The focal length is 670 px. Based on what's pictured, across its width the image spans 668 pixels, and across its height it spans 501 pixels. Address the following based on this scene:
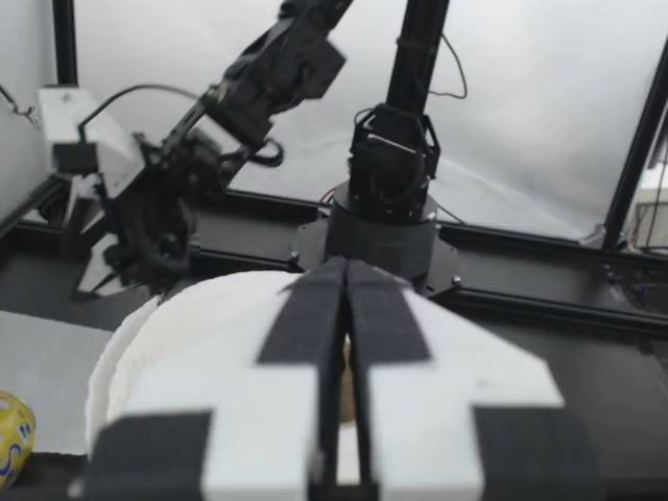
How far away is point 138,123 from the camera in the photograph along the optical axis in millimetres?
783

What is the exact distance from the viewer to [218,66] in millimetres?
748

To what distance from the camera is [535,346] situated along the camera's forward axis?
588 mm

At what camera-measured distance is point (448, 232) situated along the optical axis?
737mm

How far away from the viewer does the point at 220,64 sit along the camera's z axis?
747 millimetres
